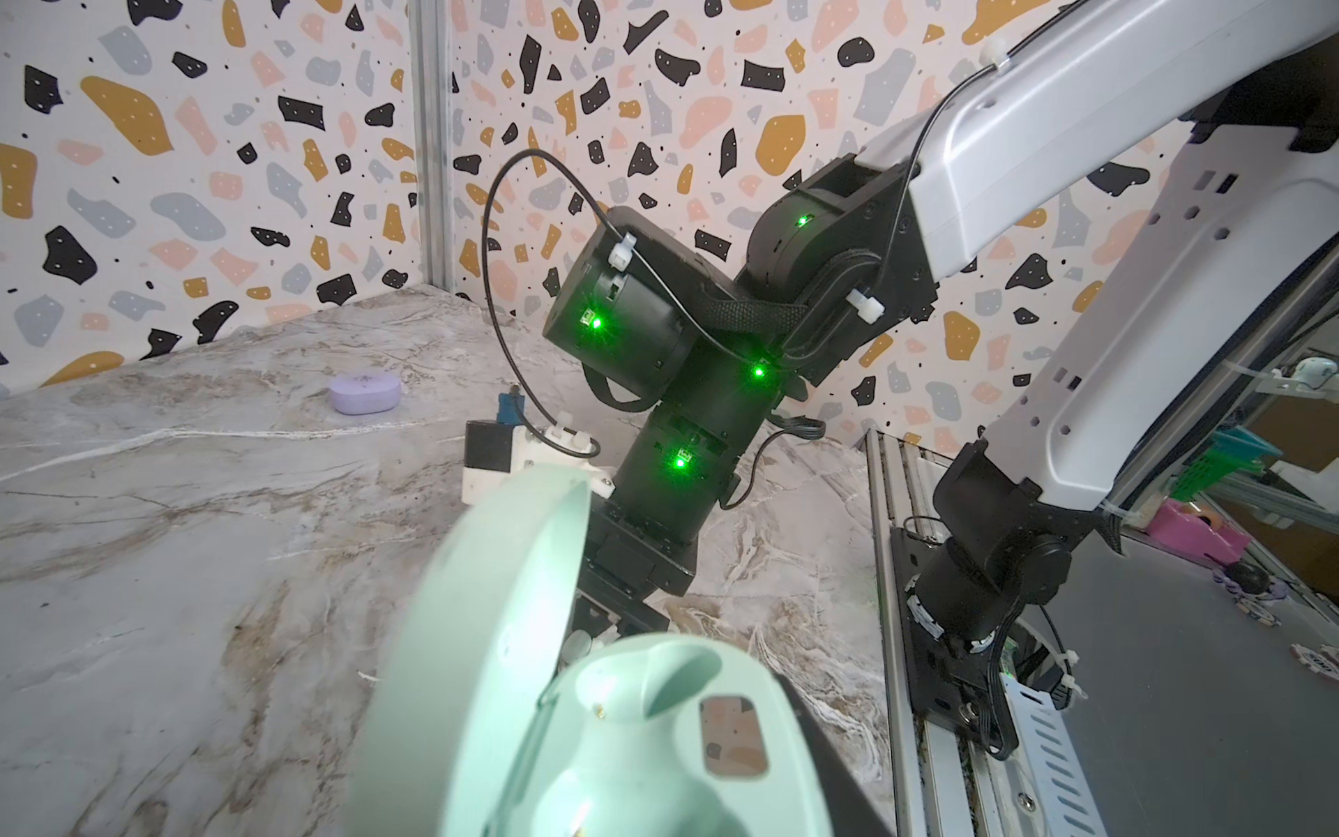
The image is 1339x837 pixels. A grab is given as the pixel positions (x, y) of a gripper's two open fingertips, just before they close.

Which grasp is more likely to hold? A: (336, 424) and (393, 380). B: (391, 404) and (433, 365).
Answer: A

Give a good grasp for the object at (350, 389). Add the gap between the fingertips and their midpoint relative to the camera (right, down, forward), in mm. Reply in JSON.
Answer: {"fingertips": [[324, 401], [409, 402]], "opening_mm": 71, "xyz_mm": [-287, -36, 460]}

